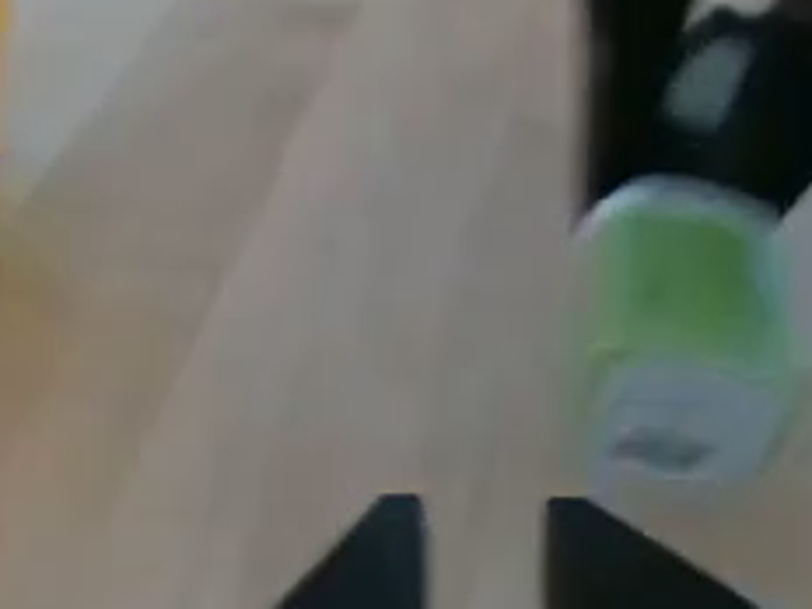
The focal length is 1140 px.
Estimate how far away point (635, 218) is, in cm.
16.4
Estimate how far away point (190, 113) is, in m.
0.27
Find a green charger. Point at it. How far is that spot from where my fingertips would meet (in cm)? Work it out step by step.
Where the fingertips would meet: at (478, 538), depth ≈ 11.0 cm
Green charger: at (684, 327), depth ≈ 15.1 cm
Forward = object depth - fingertip depth = 15.1 - 11.0 = 4.1 cm
Right of the fingertips ≈ 3.1 cm
Down from the fingertips ≈ -2.1 cm
Distance = sqrt(forward^2 + right^2 + down^2) = sqrt(4.1^2 + 3.1^2 + (-2.1)^2) = 5.6 cm
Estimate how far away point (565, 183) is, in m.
0.26
